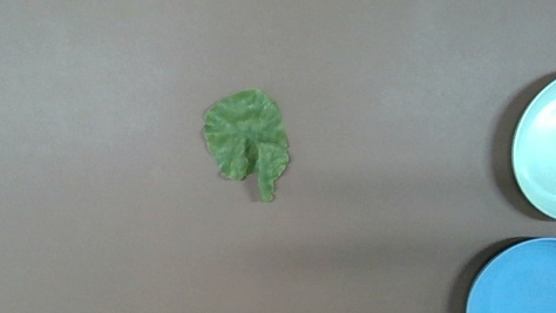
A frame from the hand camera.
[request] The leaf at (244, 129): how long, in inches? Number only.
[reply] 5.6
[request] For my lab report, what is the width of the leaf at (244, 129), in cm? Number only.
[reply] 9.7
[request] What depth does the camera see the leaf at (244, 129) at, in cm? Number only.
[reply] 58.1
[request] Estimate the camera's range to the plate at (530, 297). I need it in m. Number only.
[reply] 0.623
